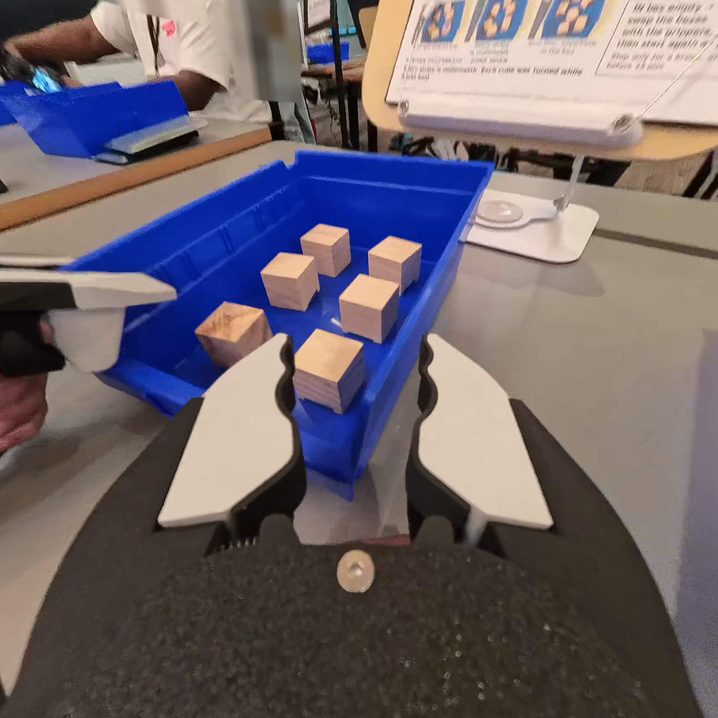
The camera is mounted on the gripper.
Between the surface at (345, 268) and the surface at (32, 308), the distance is 26.1 centimetres.
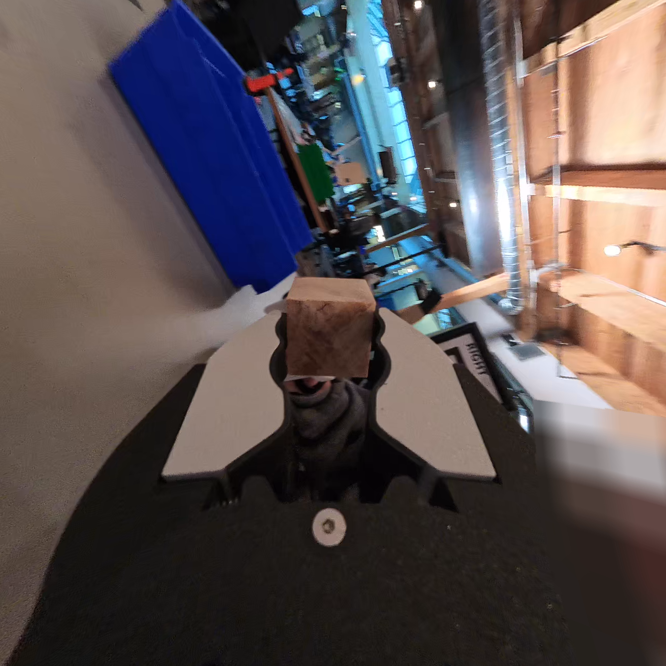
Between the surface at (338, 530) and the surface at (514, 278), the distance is 461.6 centimetres.
